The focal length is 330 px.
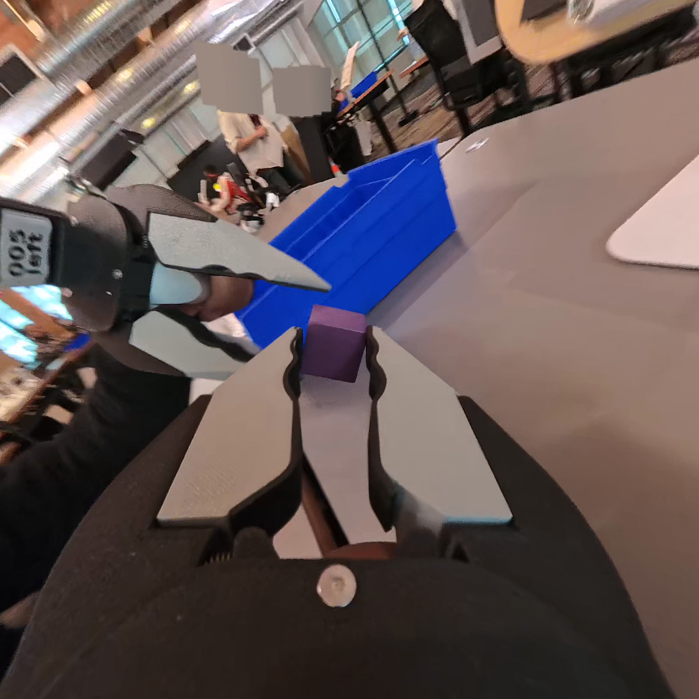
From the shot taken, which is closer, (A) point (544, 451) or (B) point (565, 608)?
(B) point (565, 608)

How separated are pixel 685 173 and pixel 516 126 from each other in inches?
14.12

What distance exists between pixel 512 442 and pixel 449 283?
28.6 cm

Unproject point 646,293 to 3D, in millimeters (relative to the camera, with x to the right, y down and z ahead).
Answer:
(185, -35, 215)

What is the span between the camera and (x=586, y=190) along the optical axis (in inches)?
12.79

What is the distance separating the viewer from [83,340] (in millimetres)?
3353

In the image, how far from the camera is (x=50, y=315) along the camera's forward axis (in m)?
3.99

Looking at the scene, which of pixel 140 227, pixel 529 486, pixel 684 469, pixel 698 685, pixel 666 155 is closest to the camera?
pixel 529 486

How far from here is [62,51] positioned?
3.10 metres

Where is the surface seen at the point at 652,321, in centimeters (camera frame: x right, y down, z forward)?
(17.8, -1.6, 20.2)

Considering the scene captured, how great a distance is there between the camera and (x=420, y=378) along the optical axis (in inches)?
4.01

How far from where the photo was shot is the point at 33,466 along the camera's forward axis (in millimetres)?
310

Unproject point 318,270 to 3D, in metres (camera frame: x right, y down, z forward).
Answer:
(-0.034, -0.082, 0.339)

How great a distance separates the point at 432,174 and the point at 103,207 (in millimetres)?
314

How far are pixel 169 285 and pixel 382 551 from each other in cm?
20.2

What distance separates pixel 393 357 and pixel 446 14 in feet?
9.32

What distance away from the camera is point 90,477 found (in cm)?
31.6

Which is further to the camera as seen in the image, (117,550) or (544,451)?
(544,451)

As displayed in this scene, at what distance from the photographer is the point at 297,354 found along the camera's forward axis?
118 mm

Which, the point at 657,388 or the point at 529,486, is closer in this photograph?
the point at 529,486

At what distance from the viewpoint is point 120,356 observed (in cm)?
18.4

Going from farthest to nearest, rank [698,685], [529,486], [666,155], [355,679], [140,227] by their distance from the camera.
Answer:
1. [666,155]
2. [140,227]
3. [698,685]
4. [529,486]
5. [355,679]

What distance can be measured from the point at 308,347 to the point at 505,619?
10.9 centimetres
